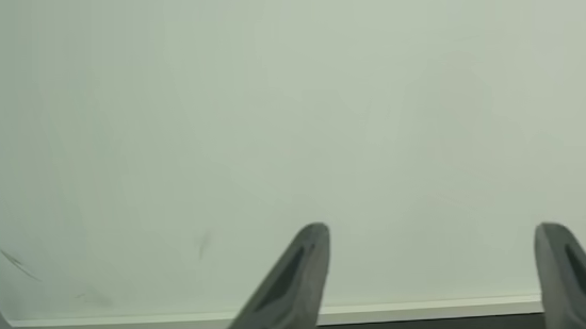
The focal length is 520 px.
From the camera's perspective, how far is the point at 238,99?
676 millimetres

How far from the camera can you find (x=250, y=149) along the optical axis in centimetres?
69.7

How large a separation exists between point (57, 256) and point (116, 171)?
0.557ft

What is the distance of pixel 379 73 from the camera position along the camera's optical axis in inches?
24.98

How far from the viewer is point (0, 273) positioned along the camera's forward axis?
2.718 ft

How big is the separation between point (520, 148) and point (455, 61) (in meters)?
0.14

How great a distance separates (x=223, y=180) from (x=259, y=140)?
7.7cm

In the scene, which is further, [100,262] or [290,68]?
[100,262]

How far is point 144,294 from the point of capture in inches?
31.88

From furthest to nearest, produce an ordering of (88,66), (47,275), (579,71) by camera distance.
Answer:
(47,275)
(88,66)
(579,71)

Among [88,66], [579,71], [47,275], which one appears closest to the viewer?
[579,71]

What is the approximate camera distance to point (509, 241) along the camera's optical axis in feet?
2.25

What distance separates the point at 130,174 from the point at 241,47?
0.742 ft

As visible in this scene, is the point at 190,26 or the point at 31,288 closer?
the point at 190,26

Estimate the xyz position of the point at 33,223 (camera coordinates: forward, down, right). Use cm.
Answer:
(78.7, 8.2, -34.0)

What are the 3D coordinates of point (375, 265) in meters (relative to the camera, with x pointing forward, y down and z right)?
(0.736, 0.146, 0.118)

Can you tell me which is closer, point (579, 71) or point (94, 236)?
point (579, 71)

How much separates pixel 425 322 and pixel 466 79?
38.0 centimetres

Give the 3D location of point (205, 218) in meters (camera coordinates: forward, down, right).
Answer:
(0.746, 0.075, -0.113)

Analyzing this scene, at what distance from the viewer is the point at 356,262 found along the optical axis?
738 millimetres

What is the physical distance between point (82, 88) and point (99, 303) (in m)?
0.32

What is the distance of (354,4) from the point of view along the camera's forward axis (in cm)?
61.1

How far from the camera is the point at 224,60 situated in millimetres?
661
